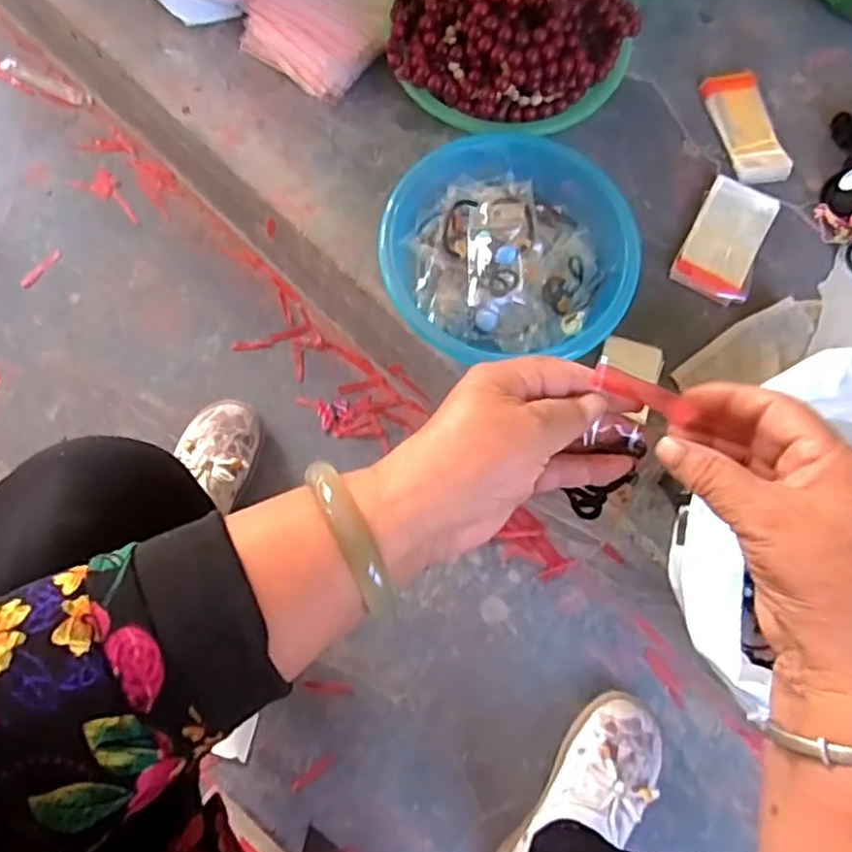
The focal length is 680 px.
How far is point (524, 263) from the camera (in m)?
0.60
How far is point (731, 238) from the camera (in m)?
0.66
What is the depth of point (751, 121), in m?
0.70
